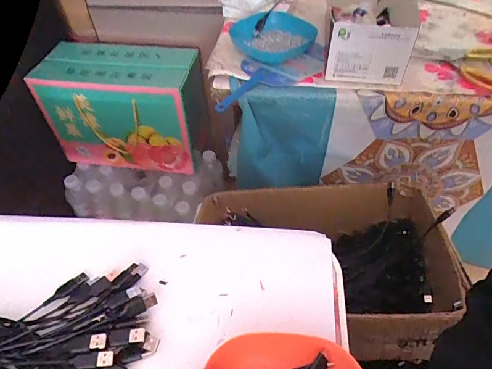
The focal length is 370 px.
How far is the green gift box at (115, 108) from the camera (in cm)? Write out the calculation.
Opposite edges: (27, 86), (203, 87)
True size ~ 40.0 cm
Apparent size = sqrt((203 - 27)**2 + (87 - 86)**2) = 176 px
Distance from the camera = focal length * true size / apparent size = 370 * 40.0 / 176 = 84.1 cm
